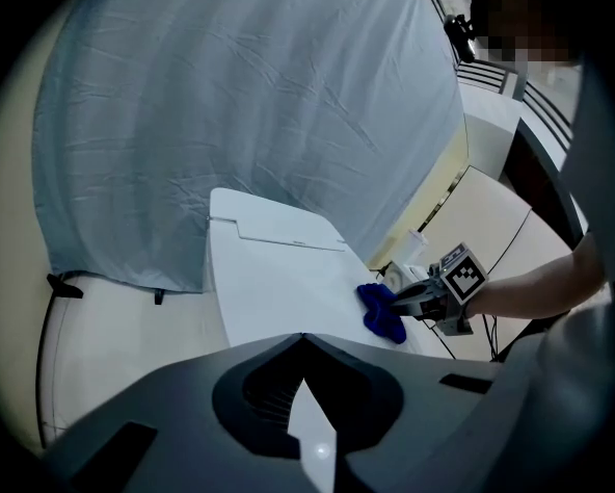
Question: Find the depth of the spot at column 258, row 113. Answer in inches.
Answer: roughly 14 inches

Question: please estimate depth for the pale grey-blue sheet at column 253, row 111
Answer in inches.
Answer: roughly 13 inches

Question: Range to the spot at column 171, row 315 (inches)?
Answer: roughly 18 inches

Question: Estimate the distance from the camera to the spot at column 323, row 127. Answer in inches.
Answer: roughly 17 inches

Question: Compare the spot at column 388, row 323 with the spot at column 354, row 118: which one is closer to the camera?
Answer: the spot at column 388, row 323

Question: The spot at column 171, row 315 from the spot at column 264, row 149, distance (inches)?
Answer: roughly 27 inches

